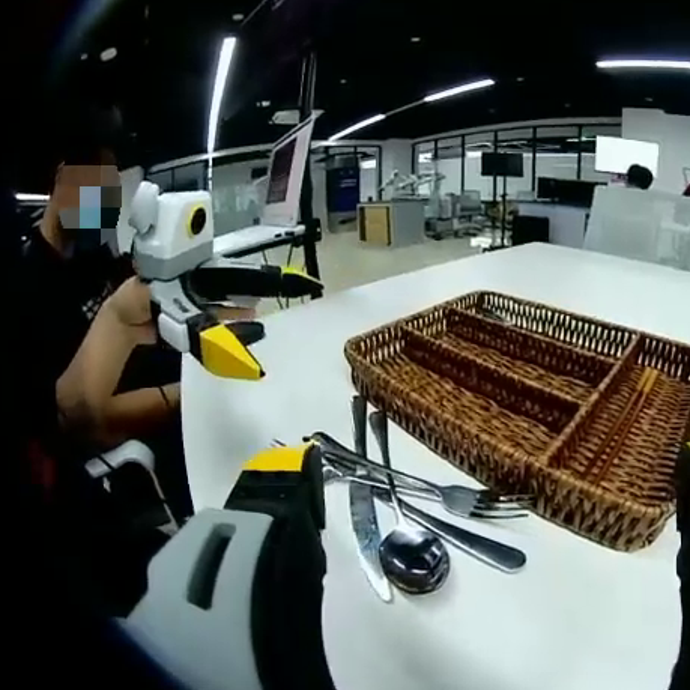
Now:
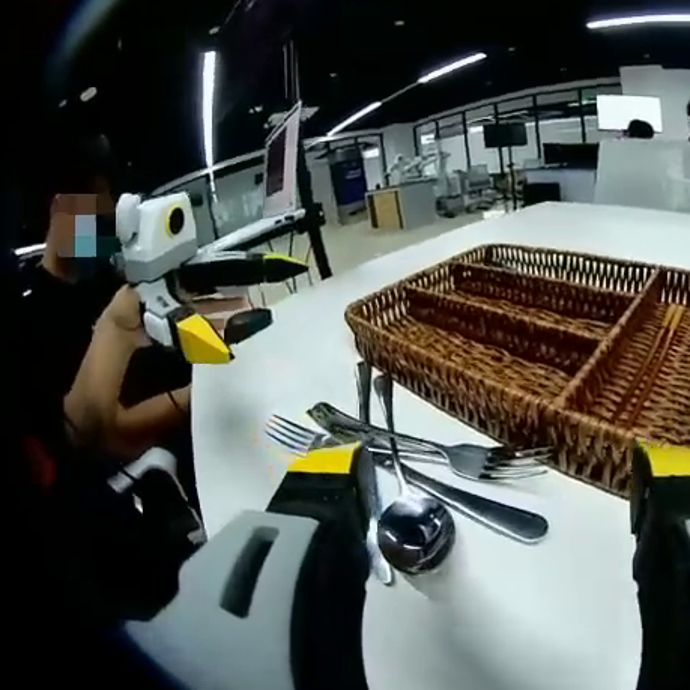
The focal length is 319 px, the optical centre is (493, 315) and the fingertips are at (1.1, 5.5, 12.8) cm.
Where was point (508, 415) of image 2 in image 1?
[497, 465]
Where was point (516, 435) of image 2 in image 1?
[501, 481]
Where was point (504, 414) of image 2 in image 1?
[493, 463]
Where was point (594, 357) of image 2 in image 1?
[574, 420]
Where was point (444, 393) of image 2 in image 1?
[438, 437]
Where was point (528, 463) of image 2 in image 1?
[511, 506]
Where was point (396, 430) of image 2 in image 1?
[392, 467]
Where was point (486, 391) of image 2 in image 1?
[479, 443]
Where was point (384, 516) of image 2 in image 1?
[384, 543]
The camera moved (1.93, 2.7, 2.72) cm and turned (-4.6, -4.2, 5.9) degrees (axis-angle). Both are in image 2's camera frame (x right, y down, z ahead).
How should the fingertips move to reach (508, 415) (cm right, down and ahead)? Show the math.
Match in image 1: (497, 465)
Lens distortion: small
With the camera's turn undone = (497, 465) rotated by (4.6, 4.2, -5.9) degrees = (534, 433)
Shift in x = 534 − 508 = 26 px
Pixels from centre = 534 − 493 = 41 px
Depth = (focal length × move right − pixels from centre × move ahead) / shift = (319 × 1.93 − 41 × 2.72) / 26 = (615.67 − 111.52) / 26 = 504.15 / 26 = 19.4 cm
Right of the camera ≈ 1.0 cm
Down from the camera ≈ 6.3 cm
Offset = (right, down, depth) − fingertips = (1.0, 6.3, 19.4) − (1.1, 5.5, 12.8) = (-0.1, 0.8, 6.6) cm
Between the fingers? no
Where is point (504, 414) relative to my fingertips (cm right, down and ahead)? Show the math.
Match in image 1: (493, 463)
Lens distortion: small
With the camera's turn undone = (493, 463) rotated by (4.6, 4.2, -5.9) degrees = (530, 432)
Shift in x = 530 − 504 = 26 px
Pixels from centre = 530 − 493 = 37 px
Depth = (focal length × move right − pixels from centre × move ahead) / shift = (319 × 1.93 − 37 × 2.72) / 26 = (615.67 − 100.64) / 26 = 515.03 / 26 = 19.8 cm
Right of the camera ≈ 0.7 cm
Down from the camera ≈ 6.4 cm
Offset = (right, down, depth) − fingertips = (0.7, 6.4, 19.8) − (1.1, 5.5, 12.8) = (-0.4, 0.9, 7.0) cm
Between the fingers? no
